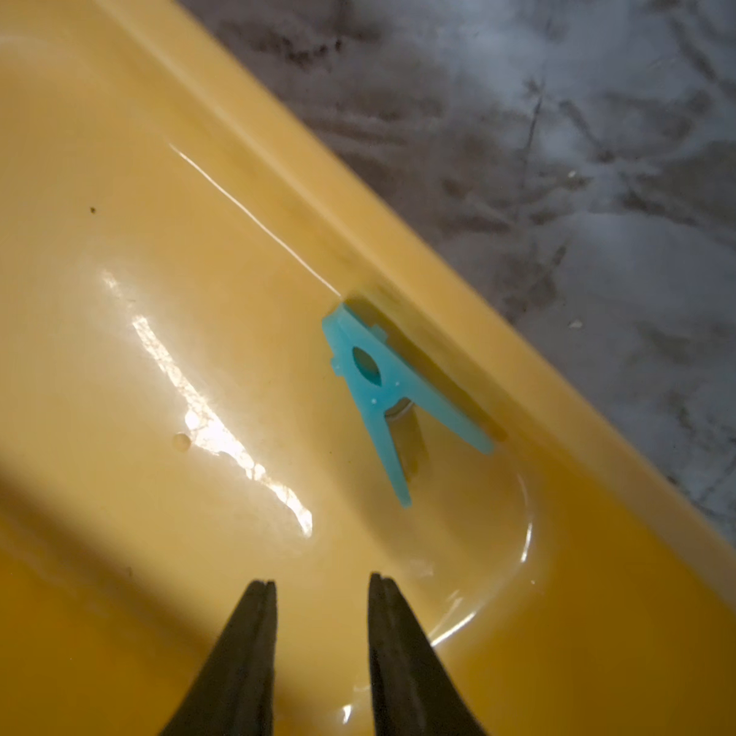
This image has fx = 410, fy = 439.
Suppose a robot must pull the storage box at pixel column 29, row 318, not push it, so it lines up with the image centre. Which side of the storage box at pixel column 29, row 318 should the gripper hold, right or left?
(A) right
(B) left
(A)
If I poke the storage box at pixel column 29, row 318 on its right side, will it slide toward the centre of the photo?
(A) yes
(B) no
(B)
